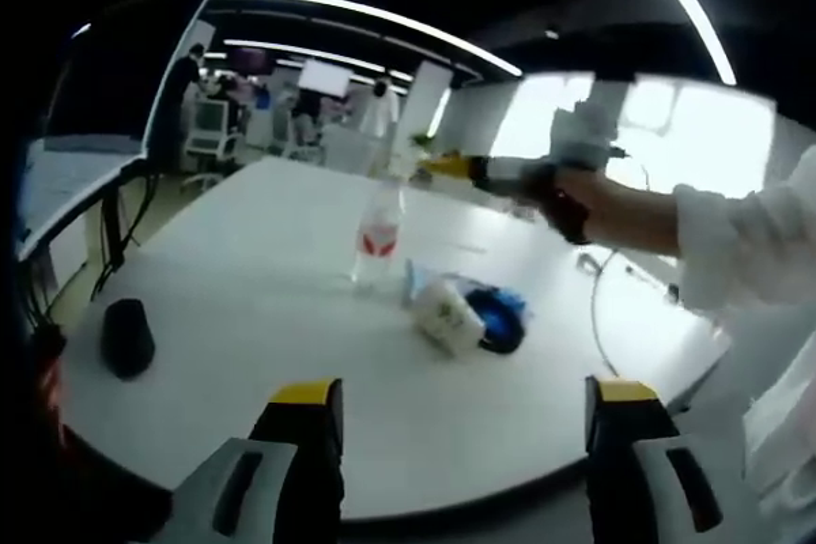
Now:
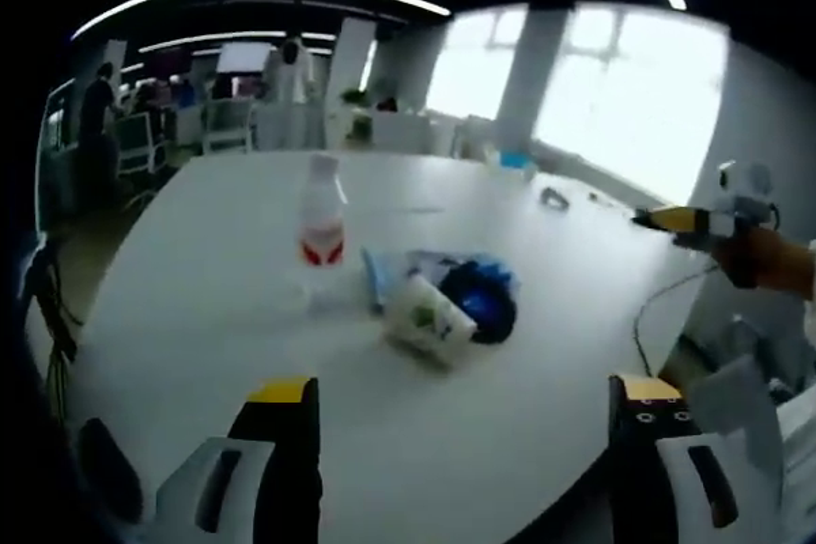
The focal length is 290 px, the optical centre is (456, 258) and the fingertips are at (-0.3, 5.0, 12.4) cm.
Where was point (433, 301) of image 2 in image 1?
[453, 300]
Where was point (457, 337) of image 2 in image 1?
[467, 331]
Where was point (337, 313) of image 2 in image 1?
[377, 300]
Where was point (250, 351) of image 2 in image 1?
[297, 308]
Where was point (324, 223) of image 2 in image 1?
[384, 221]
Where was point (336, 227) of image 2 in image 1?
[393, 227]
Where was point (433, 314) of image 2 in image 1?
[450, 309]
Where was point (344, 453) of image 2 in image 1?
[363, 406]
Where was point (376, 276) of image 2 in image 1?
[414, 280]
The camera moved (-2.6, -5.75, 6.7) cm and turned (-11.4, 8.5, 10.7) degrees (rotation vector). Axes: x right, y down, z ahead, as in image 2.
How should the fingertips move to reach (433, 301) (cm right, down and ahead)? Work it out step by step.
Match in image 1: (453, 300)
Lens distortion: small
With the camera's turn undone = (453, 300) rotated by (11.4, -8.5, -10.7) degrees = (412, 246)
Shift in y = 246 - 301 = -55 px
Pixels from centre = 246 - 258 = -12 px
Depth = (focal length * move down - pixels from centre * move ahead) / shift = (290 * (-5.75) - (-12) * 6.7) / (-55) = (-1667.5 - (-80.4)) / (-55) = -1587.1 / (-55) = 28.9 cm
Right of the camera = (x - centre x) * depth / focal length = (433 - 456) * 28.9 / 290 = -2.3 cm
Down from the camera = (y - centre y) * depth / focal length = (301 - 258) * 28.9 / 290 = 4.3 cm
Offset = (right, down, depth) - fingertips = (-2.3, 4.3, 28.9) - (-0.3, 5.0, 12.4) = (-2.0, -0.7, 16.5) cm
Would closing now pinch that exact spot? no
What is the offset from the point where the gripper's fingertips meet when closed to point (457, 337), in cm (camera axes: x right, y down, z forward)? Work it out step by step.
Match in image 1: (467, 331)
Lens distortion: small
With the camera's turn undone = (467, 331) rotated by (11.4, -8.5, -10.7) degrees = (432, 273)
Shift in y = 273 - 337 = -64 px
Pixels from centre = 273 - 258 = 15 px
Depth = (focal length * move down - pixels from centre * move ahead) / shift = (290 * (-5.75) - 15 * 6.7) / (-64) = (-1667.5 - 100.5) / (-64) = -1768 / (-64) = 27.6 cm
Right of the camera: about 0.1 cm
Down from the camera: about 7.8 cm
Offset = (right, down, depth) - fingertips = (0.1, 7.8, 27.6) - (-0.3, 5.0, 12.4) = (0.4, 2.8, 15.2) cm
Would closing now pinch that exact spot? no
